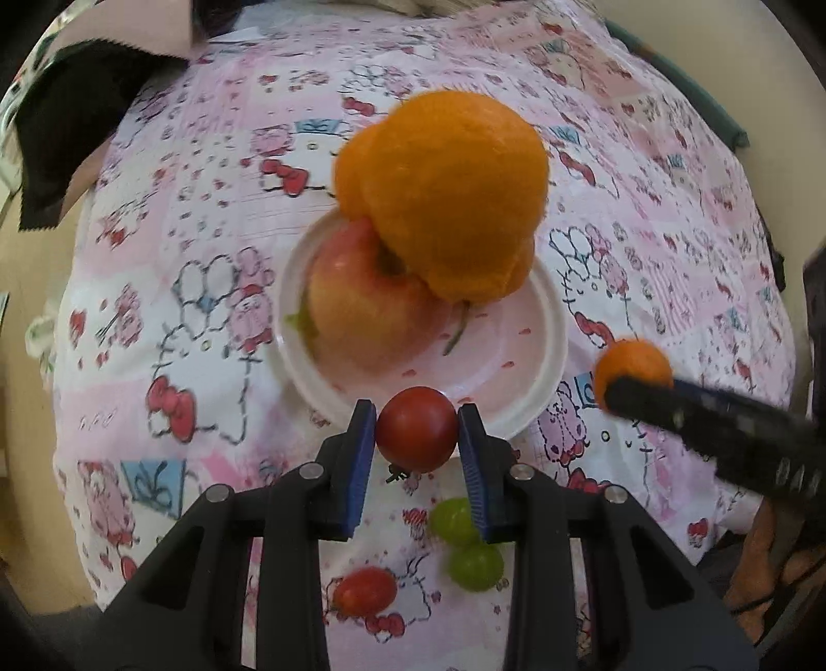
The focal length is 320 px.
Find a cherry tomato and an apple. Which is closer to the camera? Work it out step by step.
Cherry tomato: at (417, 427), depth ≈ 11.3 cm
Apple: at (377, 313), depth ≈ 14.4 cm
Compare the depths: 11.3 < 14.4
Closer: cherry tomato
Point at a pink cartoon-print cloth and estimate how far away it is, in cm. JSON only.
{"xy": [176, 397], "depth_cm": 14.9}
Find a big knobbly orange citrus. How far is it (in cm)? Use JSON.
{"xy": [454, 171], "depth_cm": 9.7}
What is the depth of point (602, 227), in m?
0.294
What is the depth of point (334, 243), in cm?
15.6
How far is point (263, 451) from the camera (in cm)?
15.7
